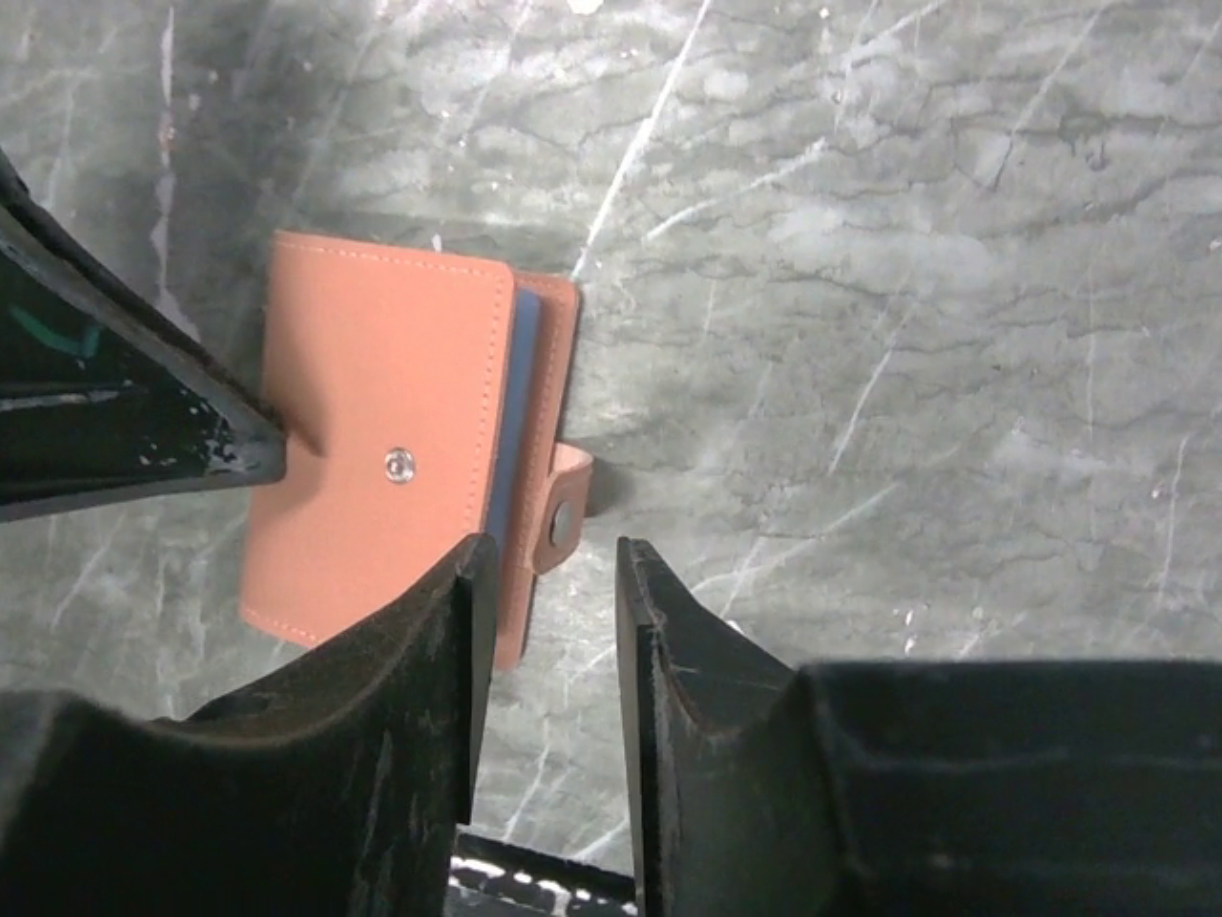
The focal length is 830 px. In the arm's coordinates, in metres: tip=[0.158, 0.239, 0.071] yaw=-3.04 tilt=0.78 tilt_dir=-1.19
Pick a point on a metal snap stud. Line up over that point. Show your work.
Metal snap stud: pixel (401, 463)
Spot straight below the gripper: (632, 496)
Gap right in the picture ≈ -0.052 m
Gap up in the picture ≈ 0.010 m
Picture right, in the arm's axes = (cos(yaw), sin(yaw)) = (cos(-3.04), sin(-3.04)) = (-0.995, -0.101)
Picture up, in the arm's axes = (-sin(yaw), cos(yaw)) = (0.101, -0.995)
Move = gap right × picture right + gap up × picture up = -0.052 × (-0.995, -0.101) + 0.010 × (0.101, -0.995) = (0.053, -0.005) m
Target = tip + move = (0.158, 0.239) + (0.053, -0.005) = (0.211, 0.234) m
Distance to move = √(0.053² + (-0.005)²) = 0.053 m
Lined up already (within 0.02 m)? 0.053 ≥ 0.02, so no
